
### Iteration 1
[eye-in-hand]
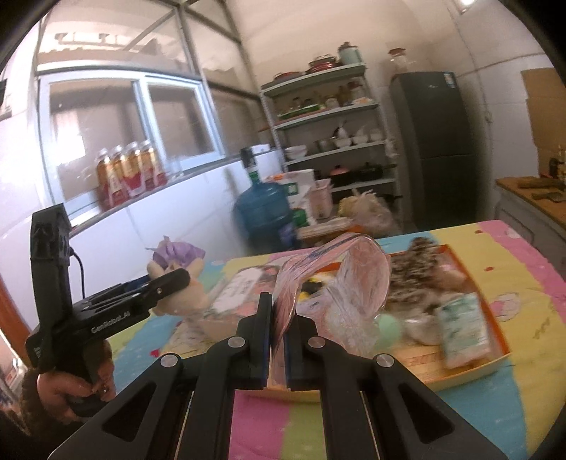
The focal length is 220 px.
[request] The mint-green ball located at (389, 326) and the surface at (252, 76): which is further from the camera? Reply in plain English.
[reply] The surface at (252, 76) is farther.
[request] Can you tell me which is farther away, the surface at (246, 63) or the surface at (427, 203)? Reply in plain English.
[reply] I'd go with the surface at (246, 63).
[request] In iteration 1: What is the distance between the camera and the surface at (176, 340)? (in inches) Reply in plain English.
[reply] About 13.3 inches from the camera.

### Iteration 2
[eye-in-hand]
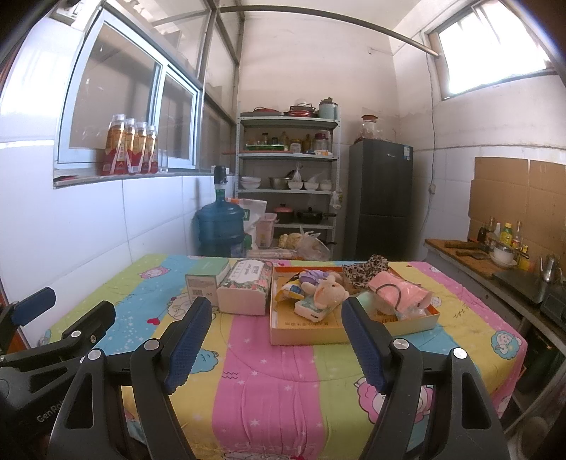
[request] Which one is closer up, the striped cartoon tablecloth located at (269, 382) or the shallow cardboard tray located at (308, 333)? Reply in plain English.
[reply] The striped cartoon tablecloth is the nearer one.
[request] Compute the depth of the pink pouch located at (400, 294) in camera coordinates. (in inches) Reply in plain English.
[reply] 11.7 inches or so.
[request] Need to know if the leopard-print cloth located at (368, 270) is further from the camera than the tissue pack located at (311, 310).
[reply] Yes
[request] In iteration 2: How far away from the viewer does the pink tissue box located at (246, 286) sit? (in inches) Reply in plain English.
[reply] Around 14.1 inches.
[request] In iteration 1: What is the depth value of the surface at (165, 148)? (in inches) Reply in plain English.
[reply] It's roughly 32.2 inches from the lens.
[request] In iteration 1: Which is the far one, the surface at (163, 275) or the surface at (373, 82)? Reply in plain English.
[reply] It would be the surface at (373, 82).
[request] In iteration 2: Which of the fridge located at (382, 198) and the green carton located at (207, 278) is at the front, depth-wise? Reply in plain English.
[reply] The green carton, by the look of it.
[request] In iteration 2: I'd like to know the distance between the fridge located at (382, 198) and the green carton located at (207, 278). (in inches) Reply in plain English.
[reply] roughly 75.6 inches
